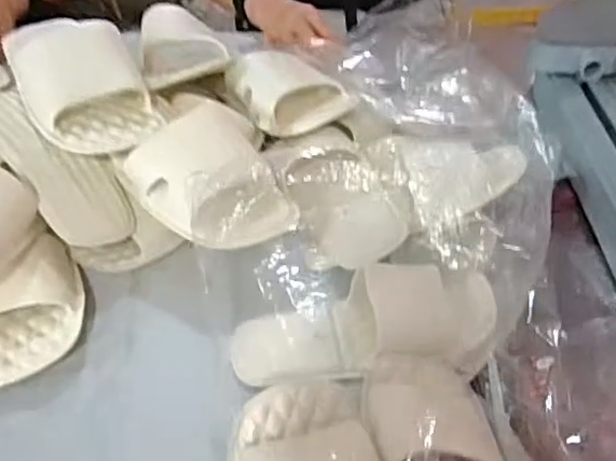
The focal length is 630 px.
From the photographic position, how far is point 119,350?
0.570 m

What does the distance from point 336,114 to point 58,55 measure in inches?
11.19

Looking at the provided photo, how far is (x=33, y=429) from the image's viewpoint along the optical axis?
51.1cm

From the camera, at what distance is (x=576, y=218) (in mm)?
704

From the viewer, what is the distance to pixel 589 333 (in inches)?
21.50

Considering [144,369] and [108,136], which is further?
[108,136]

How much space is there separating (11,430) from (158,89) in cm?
38.8

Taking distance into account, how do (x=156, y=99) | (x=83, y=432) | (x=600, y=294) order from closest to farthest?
1. (x=83, y=432)
2. (x=600, y=294)
3. (x=156, y=99)

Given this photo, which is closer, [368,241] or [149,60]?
[368,241]

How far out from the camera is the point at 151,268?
64.8 centimetres

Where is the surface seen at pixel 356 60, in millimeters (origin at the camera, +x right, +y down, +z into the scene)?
(76, -237, 961)

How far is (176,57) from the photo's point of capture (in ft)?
3.168

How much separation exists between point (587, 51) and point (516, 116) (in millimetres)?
118

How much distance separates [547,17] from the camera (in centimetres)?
89.4

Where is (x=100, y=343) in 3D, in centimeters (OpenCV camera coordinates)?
(-18.2, 10.4, 57.5)

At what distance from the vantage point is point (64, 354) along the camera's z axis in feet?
1.793

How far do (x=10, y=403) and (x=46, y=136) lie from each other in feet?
0.866

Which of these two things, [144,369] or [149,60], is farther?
[149,60]

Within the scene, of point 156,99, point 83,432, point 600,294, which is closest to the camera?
point 83,432

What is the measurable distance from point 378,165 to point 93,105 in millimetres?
294

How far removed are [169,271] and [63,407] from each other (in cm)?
17.0

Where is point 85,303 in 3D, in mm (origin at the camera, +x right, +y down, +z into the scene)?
(-203, 71, 605)

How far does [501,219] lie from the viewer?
601mm
